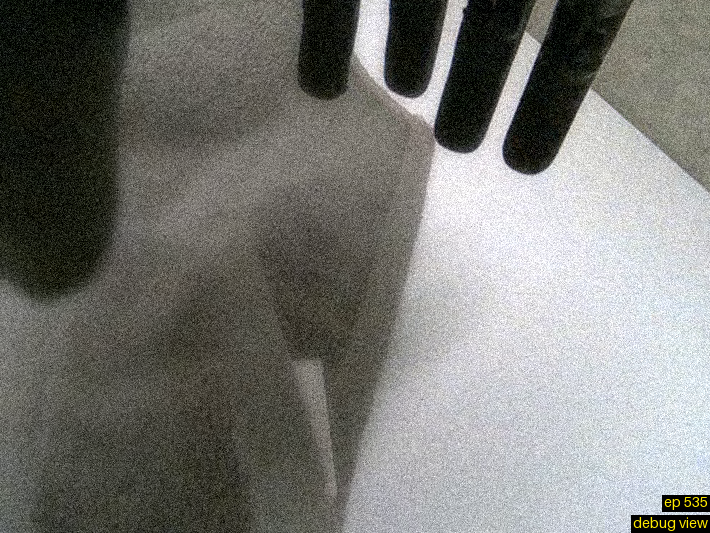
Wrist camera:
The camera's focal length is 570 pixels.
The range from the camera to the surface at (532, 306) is 324 millimeters.
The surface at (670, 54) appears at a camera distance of 533 millimeters.
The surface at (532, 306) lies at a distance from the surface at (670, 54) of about 362 millimeters.
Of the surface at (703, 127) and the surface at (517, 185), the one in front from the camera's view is the surface at (517, 185).
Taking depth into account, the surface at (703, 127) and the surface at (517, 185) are 263 millimeters apart.
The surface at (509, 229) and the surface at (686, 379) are 130 millimeters apart.
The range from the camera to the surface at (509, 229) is 357 millimeters.
